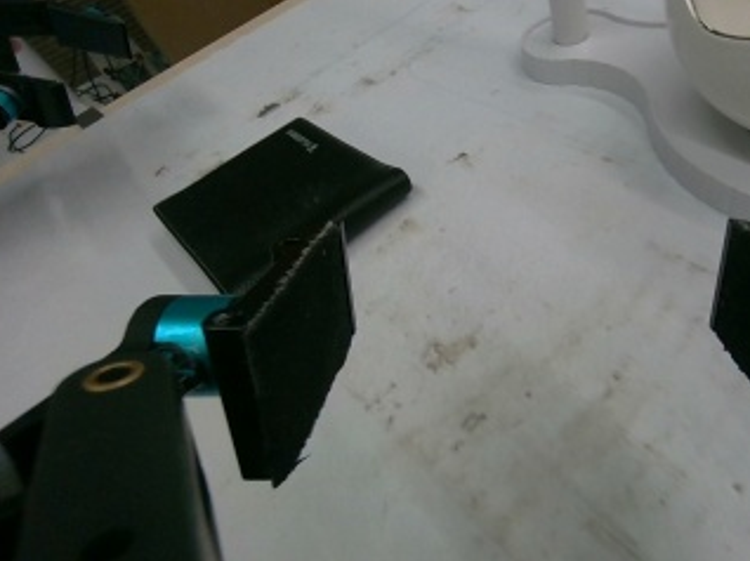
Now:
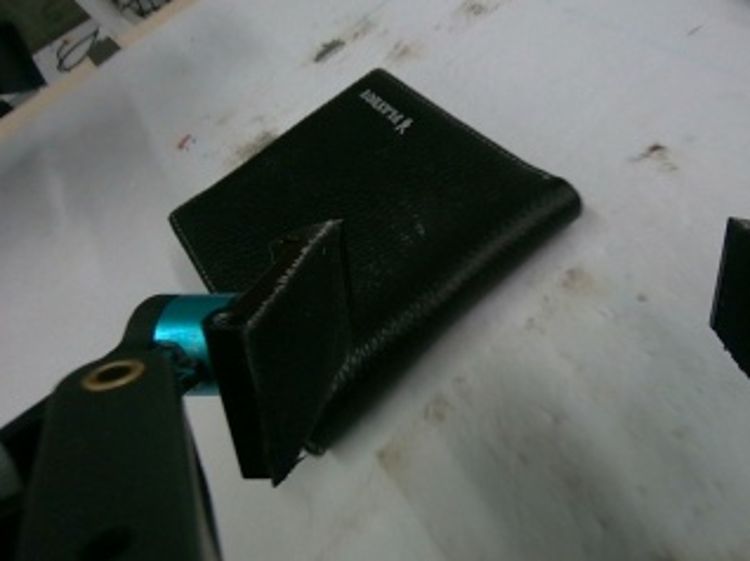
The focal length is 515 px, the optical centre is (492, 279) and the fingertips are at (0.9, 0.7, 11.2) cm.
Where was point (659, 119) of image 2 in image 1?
[467, 139]
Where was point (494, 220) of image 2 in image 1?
[358, 191]
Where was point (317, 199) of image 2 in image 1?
[254, 190]
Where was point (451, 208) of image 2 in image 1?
[335, 187]
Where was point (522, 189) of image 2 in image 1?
[377, 175]
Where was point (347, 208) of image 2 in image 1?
[273, 193]
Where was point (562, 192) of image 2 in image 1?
[399, 175]
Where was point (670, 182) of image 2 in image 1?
[467, 172]
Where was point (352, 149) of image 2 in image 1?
[278, 162]
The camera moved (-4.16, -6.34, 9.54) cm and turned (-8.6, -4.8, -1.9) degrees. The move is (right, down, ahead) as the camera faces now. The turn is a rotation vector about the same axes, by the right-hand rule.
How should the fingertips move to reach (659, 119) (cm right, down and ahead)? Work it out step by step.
In image 1: (467, 139)
Lens distortion: small
Corrected for the turn = (467, 139) rotated by (8.6, 4.8, 1.9) degrees = (516, 52)
Disparity in x = 516 − 659 = -143 px
Pixels from centre = 516 − 492 = 24 px
Depth = (focal length × move right − pixels from centre × move ahead) / disparity = (515 × (-4.16) − 24 × 9.54) / (-143) = (-2142.4 − 228.96) / (-143) = -2371.36 / (-143) = 16.6 cm
Right of the camera = (x − centre x) × depth / focal length = (659 − 492) × 16.6 / 515 = 5.4 cm
Down from the camera = (y − centre y) × depth / focal length = (119 − 279) × 16.6 / 515 = -5.2 cm
Offset = (right, down, depth) − fingertips = (5.4, -5.2, 16.6) − (0.9, 0.7, 11.2) = (4.5, -5.9, 5.4) cm
Would the fingertips close on that exact spot? no
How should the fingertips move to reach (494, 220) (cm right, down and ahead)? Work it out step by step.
In image 1: (358, 191)
Lens distortion: small
Corrected for the turn = (358, 191) rotated by (8.6, 4.8, 1.9) degrees = (403, 107)
Disparity in y = 107 − 220 = -113 px
Pixels from centre = 107 − 279 = -172 px
Depth = (focal length × move down − pixels from centre × move ahead) / disparity = (515 × (-6.34) − (-172) × 9.54) / (-113) = (-3265.1 − (-1640.88)) / (-113) = -1624.22 / (-113) = 14.4 cm
Right of the camera = (x − centre x) × depth / focal length = (494 − 492) × 14.4 / 515 = 0.1 cm
Down from the camera = (y − centre y) × depth / focal length = (220 − 279) × 14.4 / 515 = -1.6 cm
Offset = (right, down, depth) − fingertips = (0.1, -1.6, 14.4) − (0.9, 0.7, 11.2) = (-0.8, -2.3, 3.2) cm
Would the fingertips close on that exact spot? no
